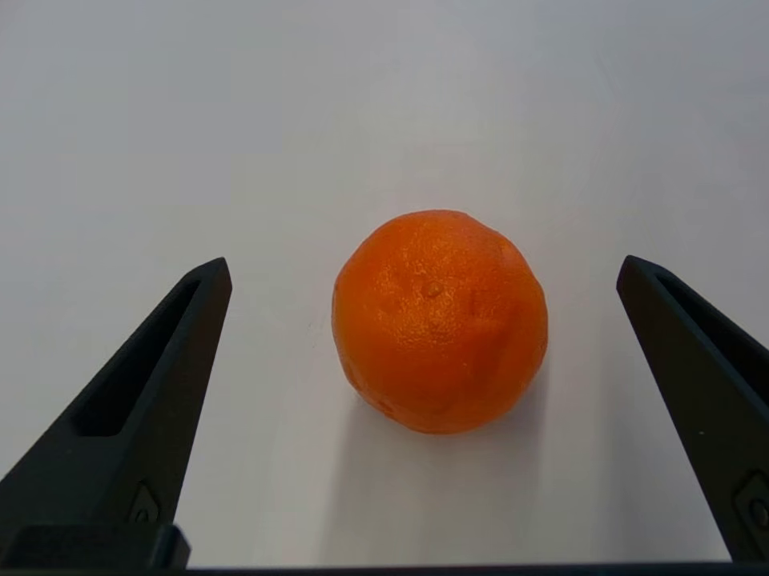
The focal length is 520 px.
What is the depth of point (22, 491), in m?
0.07
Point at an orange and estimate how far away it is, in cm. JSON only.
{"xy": [440, 320], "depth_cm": 14.8}
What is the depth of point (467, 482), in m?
0.20
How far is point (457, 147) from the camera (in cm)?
25.7
